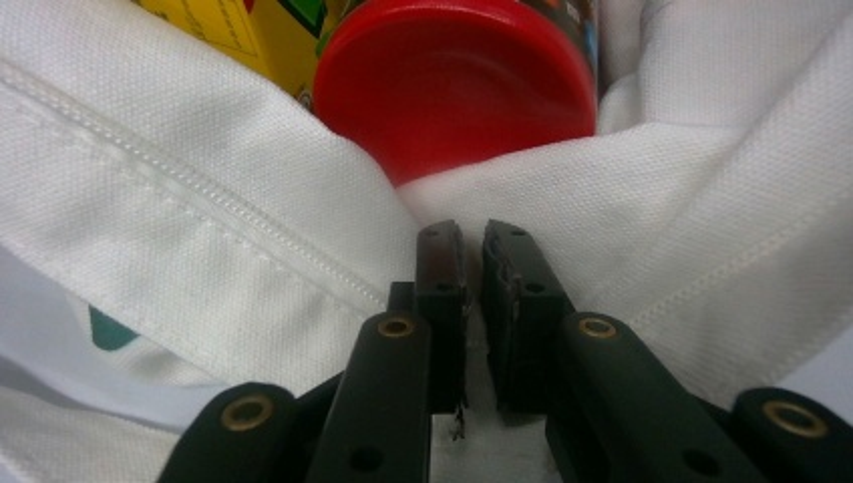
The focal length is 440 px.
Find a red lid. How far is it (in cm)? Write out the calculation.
Pixel: (453, 81)
Edge pixels: (317, 110), (570, 43)
Size in the image = √((570 − 317)² + (110 − 43)²) = 262 px
Real size ≈ 5.8 cm
Distance = focal length × real size / size in the image = 440 × 5.8 / 262 = 9.7 cm
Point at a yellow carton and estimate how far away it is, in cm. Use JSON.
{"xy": [270, 33], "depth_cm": 10.6}
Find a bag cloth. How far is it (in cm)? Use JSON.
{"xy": [202, 218], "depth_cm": 9.8}
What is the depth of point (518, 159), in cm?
10.3
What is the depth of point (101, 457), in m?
0.102
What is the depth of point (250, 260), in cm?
10.3
